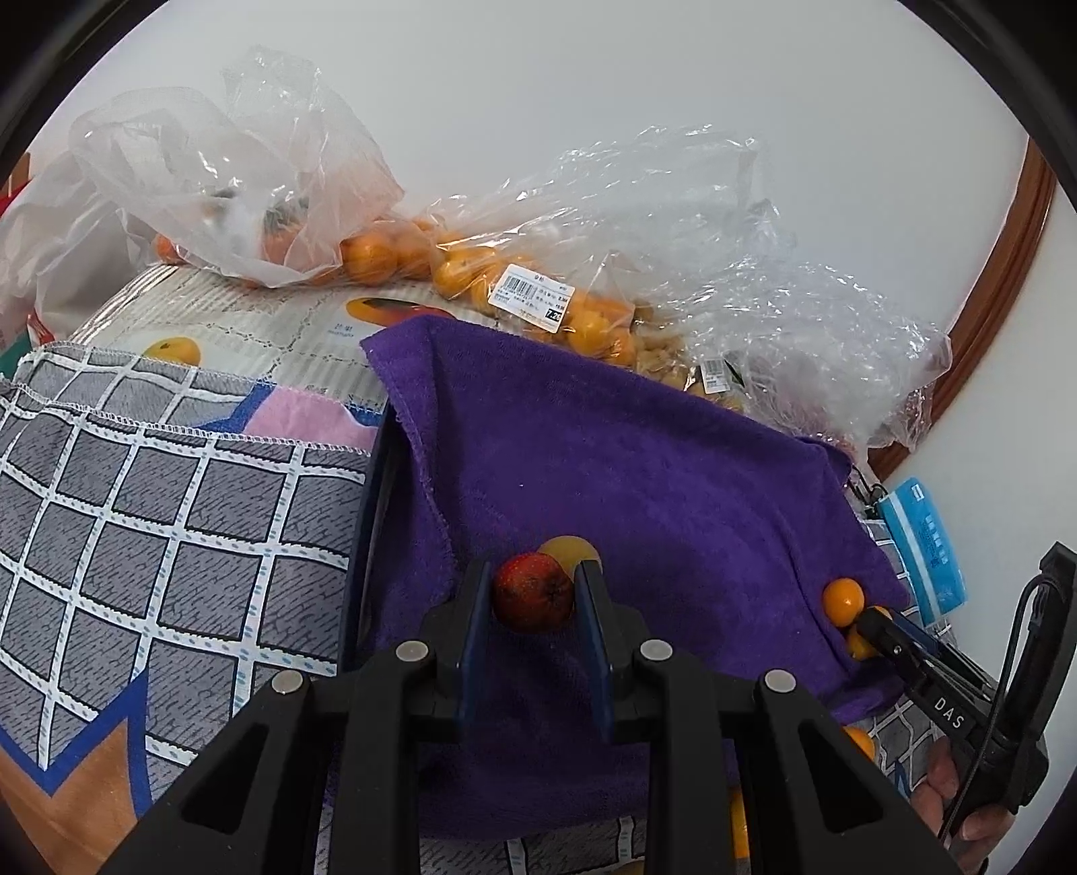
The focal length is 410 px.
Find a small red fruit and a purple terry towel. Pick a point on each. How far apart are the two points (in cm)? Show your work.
Small red fruit: at (532, 587), depth ≈ 11.1 cm
Purple terry towel: at (719, 523), depth ≈ 22.6 cm
Difference across the image ≈ 11.1 cm
Depth difference = 22.6 - 11.1 = 11.5 cm
Total distance = √(difference across the image² + depth difference²) = √(11.1² + 11.5²) = 16.0 cm
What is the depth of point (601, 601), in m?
0.096
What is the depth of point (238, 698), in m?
0.085
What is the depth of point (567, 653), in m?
0.138
